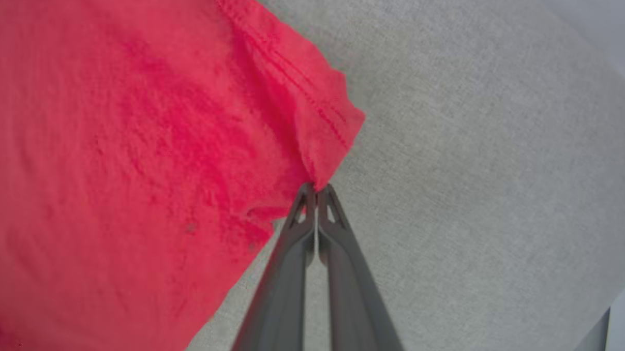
measured depth of pixel <323, 291> = 0.18 m
greater camera distance (pixel <161, 8>, pixel <457, 118>) = pixel <457, 118>
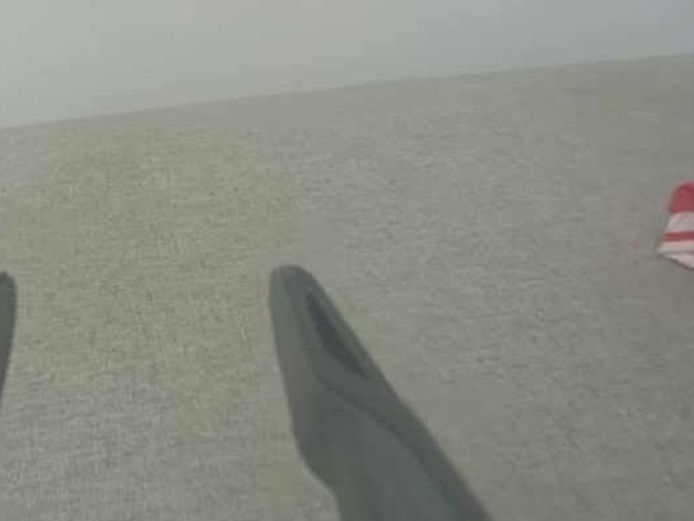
measured depth of pixel <202, 107> = 0.41 m
greater camera distance (pixel <501, 118>, pixel <343, 401>) = pixel <501, 118>
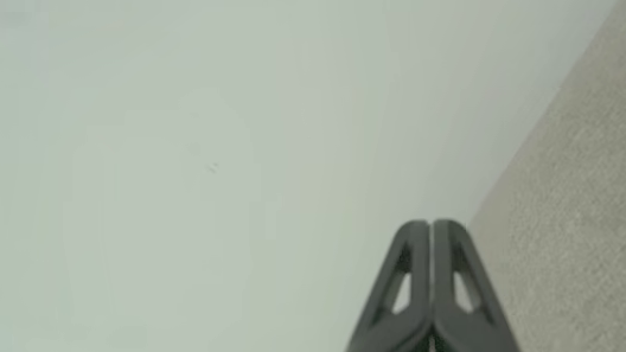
measured depth of pixel <247, 187> = 0.75 m
greater camera distance (pixel <542, 295>, pixel <445, 136>) = pixel <445, 136>
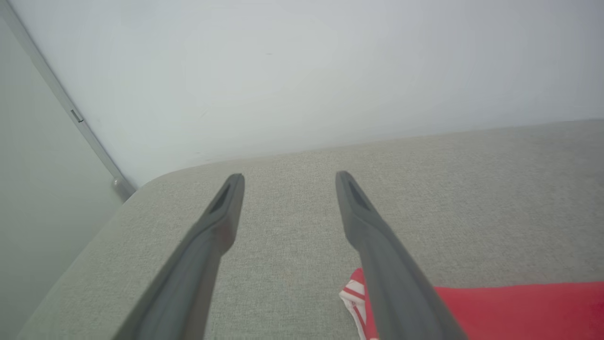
measured depth of pixel <439, 150> = 0.38 m
greater camera distance (pixel <214, 314>, pixel <104, 201>) = pixel <104, 201>
